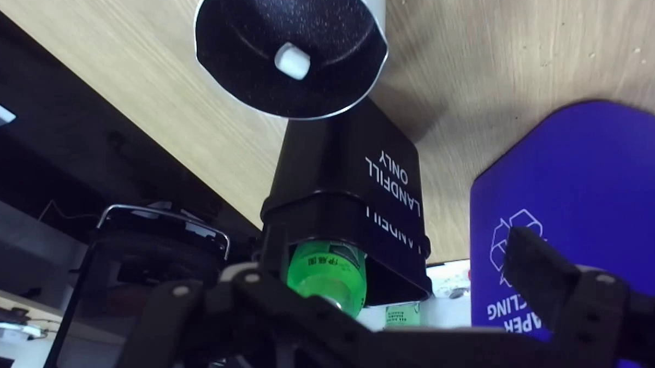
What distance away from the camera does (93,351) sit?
1.33 meters

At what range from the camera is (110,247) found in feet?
5.06

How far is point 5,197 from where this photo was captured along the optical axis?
226.0cm

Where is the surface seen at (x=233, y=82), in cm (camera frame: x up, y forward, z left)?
(10.3, 40.9, 9.6)

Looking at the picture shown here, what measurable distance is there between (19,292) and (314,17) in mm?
2538

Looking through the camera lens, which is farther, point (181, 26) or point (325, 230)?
point (181, 26)

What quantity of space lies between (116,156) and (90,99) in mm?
372

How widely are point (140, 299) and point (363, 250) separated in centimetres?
150.7

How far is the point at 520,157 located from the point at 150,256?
1484mm

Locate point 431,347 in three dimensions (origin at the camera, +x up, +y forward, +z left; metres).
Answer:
(-0.037, 0.090, -0.023)

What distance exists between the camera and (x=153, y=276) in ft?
5.22

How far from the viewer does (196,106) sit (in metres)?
0.55

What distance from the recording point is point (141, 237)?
1.56 meters

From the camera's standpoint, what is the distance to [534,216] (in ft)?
1.44

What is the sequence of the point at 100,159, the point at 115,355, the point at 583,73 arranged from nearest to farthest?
the point at 583,73, the point at 115,355, the point at 100,159

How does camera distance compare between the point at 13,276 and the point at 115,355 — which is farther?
the point at 13,276

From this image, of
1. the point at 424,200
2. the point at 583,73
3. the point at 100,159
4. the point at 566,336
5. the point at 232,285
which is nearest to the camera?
the point at 566,336

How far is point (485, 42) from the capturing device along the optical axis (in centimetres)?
41.1

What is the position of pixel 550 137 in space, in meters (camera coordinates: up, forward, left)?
(0.054, 0.463, -0.256)

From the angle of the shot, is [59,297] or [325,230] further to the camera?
[59,297]

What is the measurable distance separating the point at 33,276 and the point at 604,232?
2713 millimetres

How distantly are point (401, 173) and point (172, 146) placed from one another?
0.38m

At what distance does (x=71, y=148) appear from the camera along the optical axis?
1907 mm
